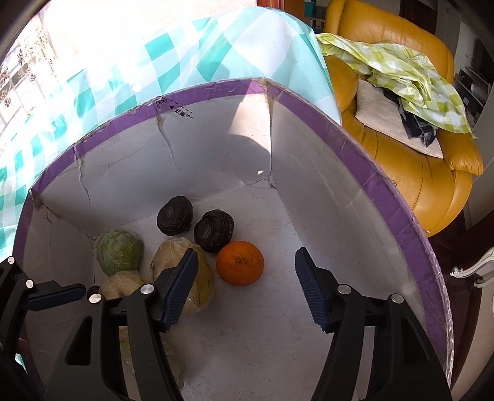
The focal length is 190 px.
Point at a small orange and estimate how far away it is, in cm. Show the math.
Location: (239, 262)
Edges: (216, 263), (263, 263)
Size in pixels = 263 - 216 = 47 px
Physical size: about 3.6 cm
Distance = focal length * physical size / size in pixels = 190 * 3.6 / 47 = 14.6 cm
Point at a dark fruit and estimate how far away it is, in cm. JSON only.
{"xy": [173, 220], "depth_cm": 15.9}
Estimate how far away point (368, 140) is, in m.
0.523
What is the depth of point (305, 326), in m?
0.131
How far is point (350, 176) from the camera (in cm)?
8.0
